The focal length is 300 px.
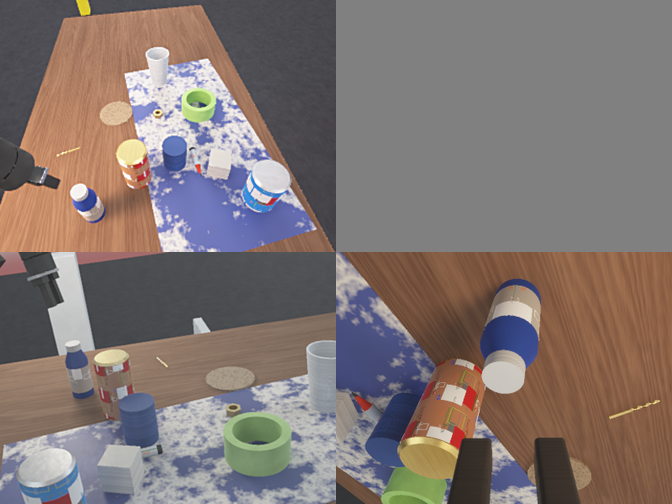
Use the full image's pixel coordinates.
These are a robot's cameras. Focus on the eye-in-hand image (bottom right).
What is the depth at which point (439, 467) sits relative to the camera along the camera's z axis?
11.26 inches

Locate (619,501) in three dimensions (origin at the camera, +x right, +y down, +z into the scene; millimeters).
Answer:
(202, 215, 523)

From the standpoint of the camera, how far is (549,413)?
1.306 feet

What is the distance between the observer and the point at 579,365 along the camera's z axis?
33.9 cm

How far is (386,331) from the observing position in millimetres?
340

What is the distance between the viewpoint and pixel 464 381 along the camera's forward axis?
32.4cm

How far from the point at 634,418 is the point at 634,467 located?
112mm

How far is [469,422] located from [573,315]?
0.150 metres

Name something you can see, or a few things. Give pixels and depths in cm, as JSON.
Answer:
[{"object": "cylinder", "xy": [391, 429], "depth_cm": 35.8}, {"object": "marker", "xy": [369, 408], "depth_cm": 41.8}, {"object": "can", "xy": [443, 419], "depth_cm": 28.0}, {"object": "bottle", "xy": [510, 335], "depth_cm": 21.5}]

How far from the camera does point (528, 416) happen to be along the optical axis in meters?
0.407

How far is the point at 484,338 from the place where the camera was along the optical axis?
0.226 metres

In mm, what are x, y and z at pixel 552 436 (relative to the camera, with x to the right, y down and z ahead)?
(69, 84, 429)

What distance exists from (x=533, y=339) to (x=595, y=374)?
0.150 meters

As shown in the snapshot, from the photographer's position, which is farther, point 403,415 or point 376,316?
point 403,415

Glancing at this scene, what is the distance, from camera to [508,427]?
428 millimetres

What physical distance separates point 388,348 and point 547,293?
0.656 ft
